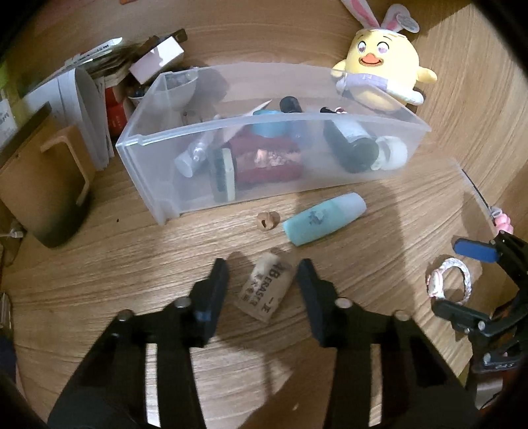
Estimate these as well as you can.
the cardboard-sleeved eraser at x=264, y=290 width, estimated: 2.4 centimetres.
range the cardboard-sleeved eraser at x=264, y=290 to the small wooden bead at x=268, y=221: 5.4 centimetres.
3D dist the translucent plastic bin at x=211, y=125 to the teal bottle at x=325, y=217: 9.8 centimetres.
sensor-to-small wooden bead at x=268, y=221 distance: 14.7 centimetres.
